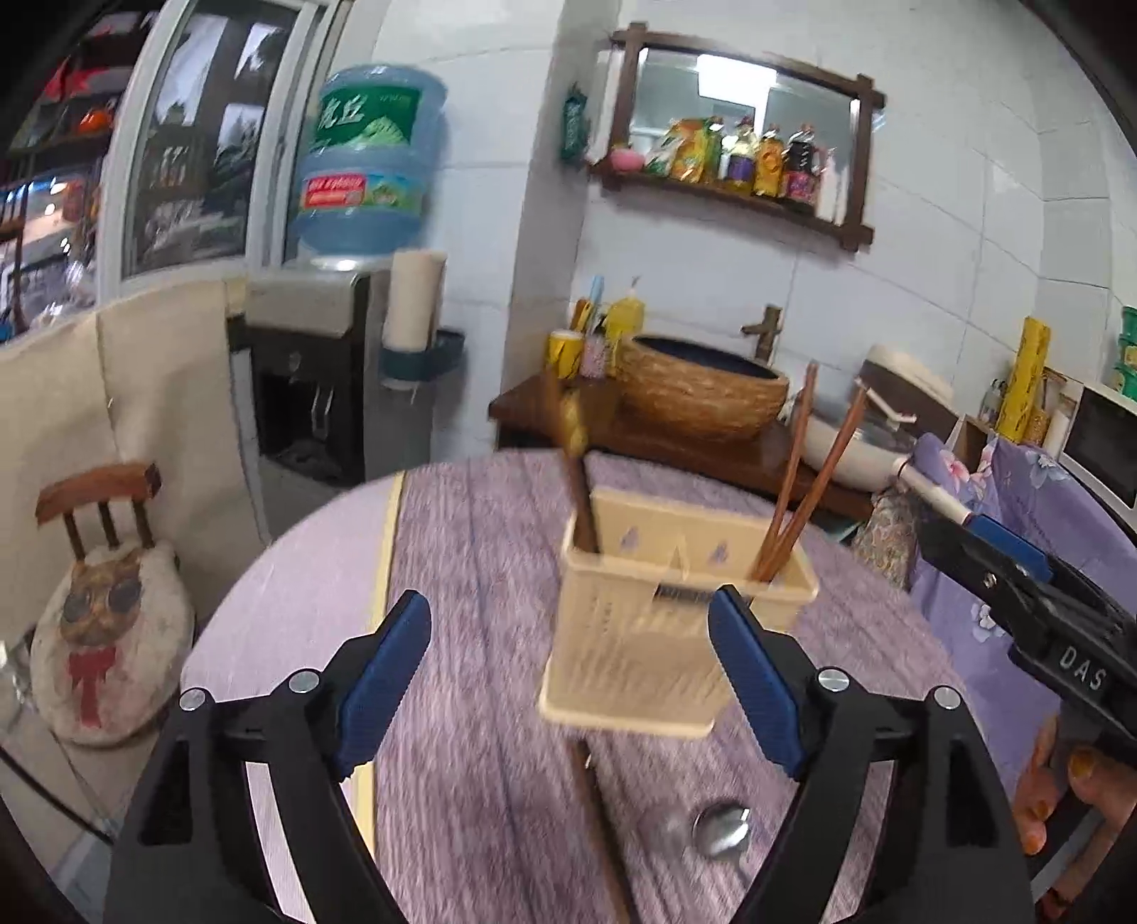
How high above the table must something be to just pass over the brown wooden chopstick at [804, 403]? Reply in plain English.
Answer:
The top of the brown wooden chopstick at [804, 403] is 0.247 m above the table.
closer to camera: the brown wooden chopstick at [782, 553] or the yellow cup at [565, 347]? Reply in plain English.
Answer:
From the camera's viewpoint, the closer of the brown wooden chopstick at [782, 553] and the yellow cup at [565, 347] is the brown wooden chopstick.
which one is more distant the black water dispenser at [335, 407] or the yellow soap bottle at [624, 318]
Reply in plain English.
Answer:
Of the black water dispenser at [335, 407] and the yellow soap bottle at [624, 318], the one farther from the camera is the yellow soap bottle.
